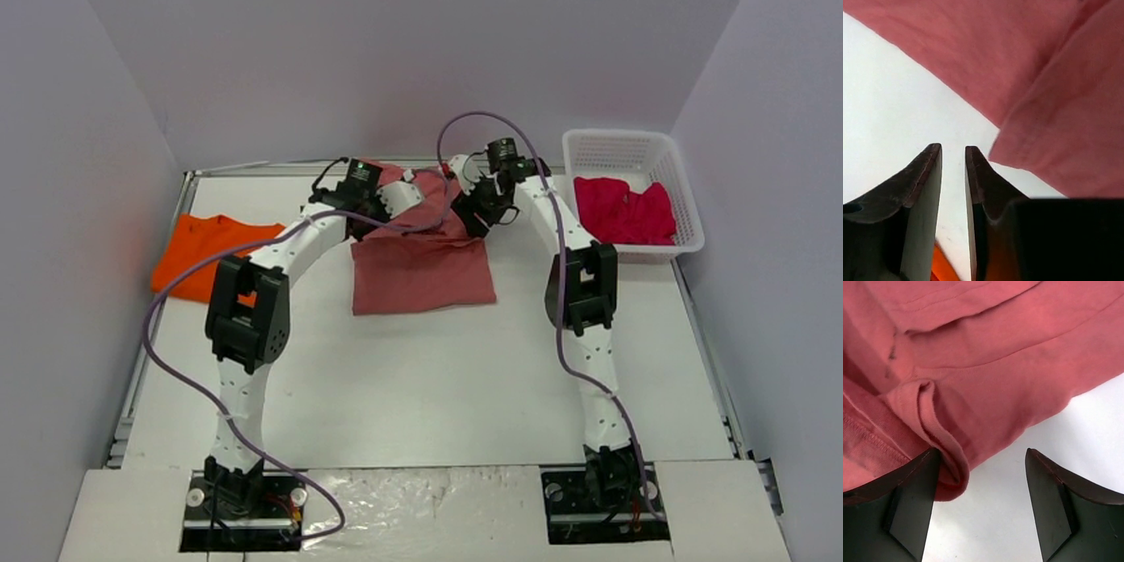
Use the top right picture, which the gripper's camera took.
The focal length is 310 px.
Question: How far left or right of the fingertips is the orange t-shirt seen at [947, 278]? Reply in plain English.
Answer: Maybe 10 mm to the left.

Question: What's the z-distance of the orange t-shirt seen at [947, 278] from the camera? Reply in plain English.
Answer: I'd say 294 mm.

